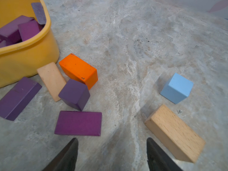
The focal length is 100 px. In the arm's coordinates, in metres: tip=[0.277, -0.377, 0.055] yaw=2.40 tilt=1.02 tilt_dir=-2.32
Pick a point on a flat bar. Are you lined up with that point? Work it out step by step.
Flat bar: pixel (78, 123)
Spot straight below the gripper: (112, 143)
Offset right in the image ≈ -0.046 m
Offset up in the image ≈ 0.020 m
Image right, in the arm's axes = (cos(yaw), sin(yaw)) = (cos(2.40), sin(2.40)) = (-0.737, 0.675)
Image up, in the arm's axes = (-sin(yaw), cos(yaw)) = (-0.675, -0.737)
Move = offset right × image right + offset up × image up = -0.046 × (-0.737, 0.675) + 0.020 × (-0.675, -0.737) = (0.020, -0.046) m
New position = tip + move = (0.277, -0.377) + (0.020, -0.046) = (0.297, -0.423) m
Length of the move = √(0.020² + (-0.046)²) = 0.050 m
Lined up (within 0.02 m)? 0.050 ≥ 0.02, so no
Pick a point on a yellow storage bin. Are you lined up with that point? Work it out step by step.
Yellow storage bin: pixel (14, 62)
Spot straight below the gripper: (112, 143)
Offset right in the image ≈ -0.138 m
Offset up in the image ≈ 0.092 m
Image right, in the arm's axes = (cos(yaw), sin(yaw)) = (cos(2.40), sin(2.40)) = (-0.737, 0.675)
Image up, in the arm's axes = (-sin(yaw), cos(yaw)) = (-0.675, -0.737)
Move = offset right × image right + offset up × image up = -0.138 × (-0.737, 0.675) + 0.092 × (-0.675, -0.737) = (0.040, -0.161) m
New position = tip + move = (0.277, -0.377) + (0.040, -0.161) = (0.317, -0.538) m
Length of the move = √(0.040² + (-0.161)²) = 0.166 m
Lined up (within 0.02 m)? 0.166 ≥ 0.02, so no
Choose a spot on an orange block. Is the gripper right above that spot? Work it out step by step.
Orange block: pixel (79, 69)
Spot straight below the gripper: (112, 143)
Offset right in the image ≈ -0.052 m
Offset up in the image ≈ 0.094 m
Image right, in the arm's axes = (cos(yaw), sin(yaw)) = (cos(2.40), sin(2.40)) = (-0.737, 0.675)
Image up, in the arm's axes = (-sin(yaw), cos(yaw)) = (-0.675, -0.737)
Move = offset right × image right + offset up × image up = -0.052 × (-0.737, 0.675) + 0.094 × (-0.675, -0.737) = (-0.025, -0.104) m
New position = tip + move = (0.277, -0.377) + (-0.025, -0.104) = (0.252, -0.481) m
Length of the move = √((-0.025)² + (-0.104)²) = 0.107 m
Lined up (within 0.02 m)? 0.107 ≥ 0.02, so no
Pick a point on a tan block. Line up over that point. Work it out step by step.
Tan block: pixel (173, 131)
Spot straight below the gripper: (112, 143)
Offset right in the image ≈ 0.073 m
Offset up in the image ≈ 0.010 m
Image right, in the arm's axes = (cos(yaw), sin(yaw)) = (cos(2.40), sin(2.40)) = (-0.737, 0.675)
Image up, in the arm's axes = (-sin(yaw), cos(yaw)) = (-0.675, -0.737)
Move = offset right × image right + offset up × image up = 0.073 × (-0.737, 0.675) + 0.010 × (-0.675, -0.737) = (-0.061, 0.042) m
New position = tip + move = (0.277, -0.377) + (-0.061, 0.042) = (0.216, -0.335) m
Length of the move = √((-0.061)² + 0.042²) = 0.074 m
Lined up already (within 0.02 m)? 0.074 ≥ 0.02, so no
